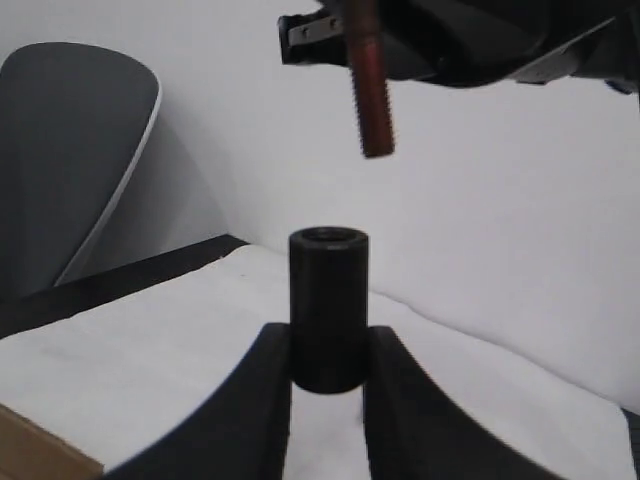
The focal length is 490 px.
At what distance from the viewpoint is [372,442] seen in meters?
0.103

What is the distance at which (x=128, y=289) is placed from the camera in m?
0.610

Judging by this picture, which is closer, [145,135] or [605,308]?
[605,308]

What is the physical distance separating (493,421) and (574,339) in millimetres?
186

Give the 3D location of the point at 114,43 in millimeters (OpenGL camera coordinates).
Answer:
(-347, 295, -839)

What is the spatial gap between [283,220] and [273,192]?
4.8cm

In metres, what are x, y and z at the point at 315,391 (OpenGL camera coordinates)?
(-0.001, -0.038, -0.108)

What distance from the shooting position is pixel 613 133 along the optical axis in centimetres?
55.9

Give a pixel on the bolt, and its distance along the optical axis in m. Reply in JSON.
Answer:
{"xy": [369, 81], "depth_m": 0.122}

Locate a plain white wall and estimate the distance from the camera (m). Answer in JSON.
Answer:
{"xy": [500, 201], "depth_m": 0.633}

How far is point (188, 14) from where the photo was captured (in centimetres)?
76.4

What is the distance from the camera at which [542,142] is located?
0.593 m

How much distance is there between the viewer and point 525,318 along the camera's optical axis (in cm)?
65.5

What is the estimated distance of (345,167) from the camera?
720 mm

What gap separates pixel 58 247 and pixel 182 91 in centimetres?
30.7

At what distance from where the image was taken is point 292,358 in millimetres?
110

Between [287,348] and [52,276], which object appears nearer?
[287,348]

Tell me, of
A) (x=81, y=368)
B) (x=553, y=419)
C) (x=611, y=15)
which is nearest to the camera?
(x=611, y=15)

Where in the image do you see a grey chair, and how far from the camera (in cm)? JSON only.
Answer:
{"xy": [70, 161], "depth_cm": 73.2}

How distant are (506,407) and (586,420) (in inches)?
3.96
